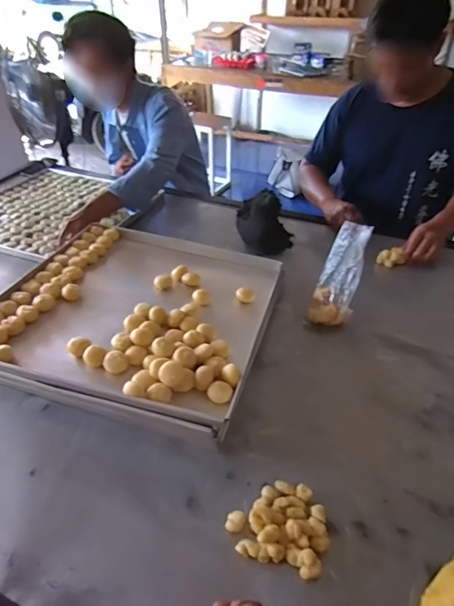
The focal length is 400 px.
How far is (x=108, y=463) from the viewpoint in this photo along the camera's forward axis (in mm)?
641

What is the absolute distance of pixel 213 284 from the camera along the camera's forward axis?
98.0 centimetres

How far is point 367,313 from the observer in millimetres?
954

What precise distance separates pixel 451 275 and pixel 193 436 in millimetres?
784

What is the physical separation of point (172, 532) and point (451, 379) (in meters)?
0.583

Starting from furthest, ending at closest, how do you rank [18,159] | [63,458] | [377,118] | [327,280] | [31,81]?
[18,159]
[31,81]
[377,118]
[327,280]
[63,458]

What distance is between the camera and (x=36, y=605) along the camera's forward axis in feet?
1.616

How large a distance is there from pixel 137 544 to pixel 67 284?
1.691ft

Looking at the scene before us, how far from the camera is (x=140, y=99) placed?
1381 mm

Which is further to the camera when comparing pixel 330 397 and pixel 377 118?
pixel 377 118

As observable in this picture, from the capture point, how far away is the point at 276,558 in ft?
1.712

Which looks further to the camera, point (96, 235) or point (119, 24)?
point (119, 24)

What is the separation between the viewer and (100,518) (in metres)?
0.579

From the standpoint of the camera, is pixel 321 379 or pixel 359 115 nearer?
pixel 321 379

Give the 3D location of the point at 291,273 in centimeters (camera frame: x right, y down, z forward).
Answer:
(16.9, -7.7, 105.5)

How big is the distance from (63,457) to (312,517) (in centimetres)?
39.3

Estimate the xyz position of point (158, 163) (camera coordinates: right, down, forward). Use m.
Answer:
(-0.207, -0.420, 1.218)

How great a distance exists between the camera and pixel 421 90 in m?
1.155

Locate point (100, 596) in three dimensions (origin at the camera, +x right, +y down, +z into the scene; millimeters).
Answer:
(-159, 368, 507)

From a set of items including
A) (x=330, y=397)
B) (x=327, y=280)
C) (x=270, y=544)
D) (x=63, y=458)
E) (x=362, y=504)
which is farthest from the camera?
(x=327, y=280)

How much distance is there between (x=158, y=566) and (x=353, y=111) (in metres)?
1.295

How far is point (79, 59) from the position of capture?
4.069ft

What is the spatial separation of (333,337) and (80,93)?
1.109 metres
